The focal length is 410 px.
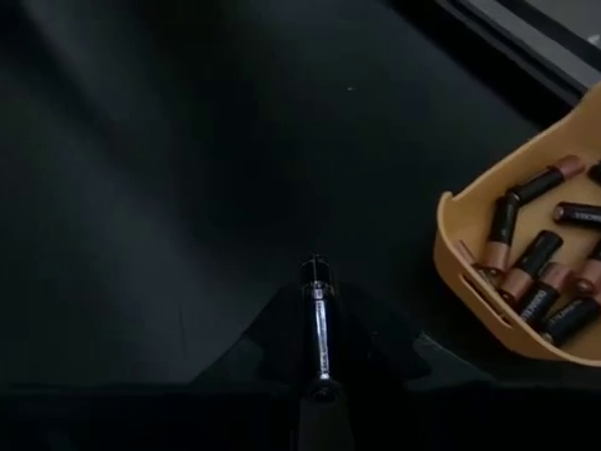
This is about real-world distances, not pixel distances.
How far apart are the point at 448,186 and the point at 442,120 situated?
0.054m

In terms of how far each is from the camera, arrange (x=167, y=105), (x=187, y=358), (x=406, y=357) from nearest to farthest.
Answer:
1. (x=406, y=357)
2. (x=187, y=358)
3. (x=167, y=105)

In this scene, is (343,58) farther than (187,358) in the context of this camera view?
Yes

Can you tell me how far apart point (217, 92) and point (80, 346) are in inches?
8.58

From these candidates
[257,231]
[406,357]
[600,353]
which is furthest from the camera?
[257,231]

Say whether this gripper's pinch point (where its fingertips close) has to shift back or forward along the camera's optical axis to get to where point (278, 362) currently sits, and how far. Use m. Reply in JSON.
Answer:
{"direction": "back", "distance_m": 0.046}

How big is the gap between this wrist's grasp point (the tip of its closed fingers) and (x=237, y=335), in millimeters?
153

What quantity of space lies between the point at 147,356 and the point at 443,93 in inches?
11.01

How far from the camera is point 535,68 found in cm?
29.0

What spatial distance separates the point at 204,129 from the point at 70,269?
144 millimetres

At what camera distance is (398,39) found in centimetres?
34.0

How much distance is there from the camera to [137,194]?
297 millimetres

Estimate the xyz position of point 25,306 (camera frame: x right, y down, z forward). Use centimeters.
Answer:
(-19.1, 5.6, 26.7)

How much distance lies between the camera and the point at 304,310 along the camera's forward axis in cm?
9.3

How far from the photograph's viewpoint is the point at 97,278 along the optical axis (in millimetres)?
272

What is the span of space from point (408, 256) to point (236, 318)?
11.5 centimetres

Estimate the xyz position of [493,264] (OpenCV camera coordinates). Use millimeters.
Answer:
(111, 23, 242)

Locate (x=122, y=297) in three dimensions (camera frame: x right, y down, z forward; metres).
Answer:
(-0.120, 0.048, 0.265)

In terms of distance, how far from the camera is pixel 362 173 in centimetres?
28.9

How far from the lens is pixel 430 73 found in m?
0.321

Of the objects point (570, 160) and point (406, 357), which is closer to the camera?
point (406, 357)

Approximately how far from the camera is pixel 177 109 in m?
0.329

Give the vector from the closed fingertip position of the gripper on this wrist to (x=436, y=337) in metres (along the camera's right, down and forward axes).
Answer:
(0.075, 0.046, 0.130)

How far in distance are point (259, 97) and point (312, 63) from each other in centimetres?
5.3

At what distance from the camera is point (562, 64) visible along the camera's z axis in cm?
29.6

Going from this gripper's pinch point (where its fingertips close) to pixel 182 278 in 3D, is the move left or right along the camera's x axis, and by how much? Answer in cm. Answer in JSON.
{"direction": "left", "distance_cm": 8.2}
